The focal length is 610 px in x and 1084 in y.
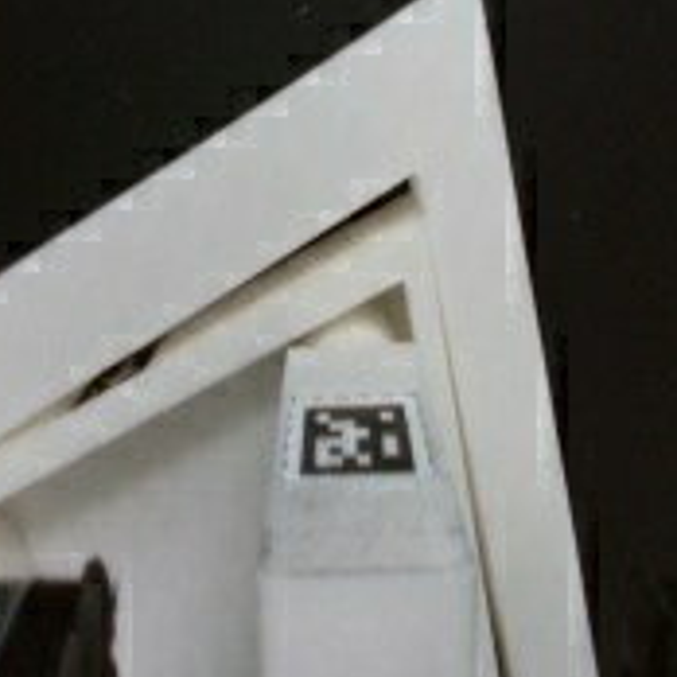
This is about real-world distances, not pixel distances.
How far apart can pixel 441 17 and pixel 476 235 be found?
29 mm

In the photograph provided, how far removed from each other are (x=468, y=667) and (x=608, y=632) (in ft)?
0.40

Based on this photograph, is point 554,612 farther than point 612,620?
No

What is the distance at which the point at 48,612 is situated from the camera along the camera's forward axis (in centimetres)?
7.7

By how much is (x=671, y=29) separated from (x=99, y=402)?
15.6 centimetres

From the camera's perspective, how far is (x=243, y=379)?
0.17m

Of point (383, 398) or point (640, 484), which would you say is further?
point (640, 484)

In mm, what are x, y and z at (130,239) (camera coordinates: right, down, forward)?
(-49, -13, 142)

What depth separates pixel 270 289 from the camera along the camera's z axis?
0.15 metres

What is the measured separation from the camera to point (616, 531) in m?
0.18

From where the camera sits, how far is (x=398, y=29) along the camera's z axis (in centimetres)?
13.8

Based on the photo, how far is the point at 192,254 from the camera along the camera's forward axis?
5.63 inches

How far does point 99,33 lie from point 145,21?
0.50 inches

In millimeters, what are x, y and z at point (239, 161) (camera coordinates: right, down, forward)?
(-23, -23, 140)

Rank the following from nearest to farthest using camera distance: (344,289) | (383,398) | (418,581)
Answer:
1. (418,581)
2. (383,398)
3. (344,289)

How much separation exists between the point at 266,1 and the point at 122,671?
118 millimetres

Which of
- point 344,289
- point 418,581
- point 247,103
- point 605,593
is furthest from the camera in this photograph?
point 605,593

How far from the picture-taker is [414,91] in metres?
0.14

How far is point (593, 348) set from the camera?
17.5 centimetres

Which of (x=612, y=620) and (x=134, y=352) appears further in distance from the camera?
(x=612, y=620)

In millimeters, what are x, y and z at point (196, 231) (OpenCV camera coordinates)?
(-33, -14, 142)

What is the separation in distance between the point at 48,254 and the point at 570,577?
133 millimetres

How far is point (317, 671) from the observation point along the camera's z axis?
8.5 cm
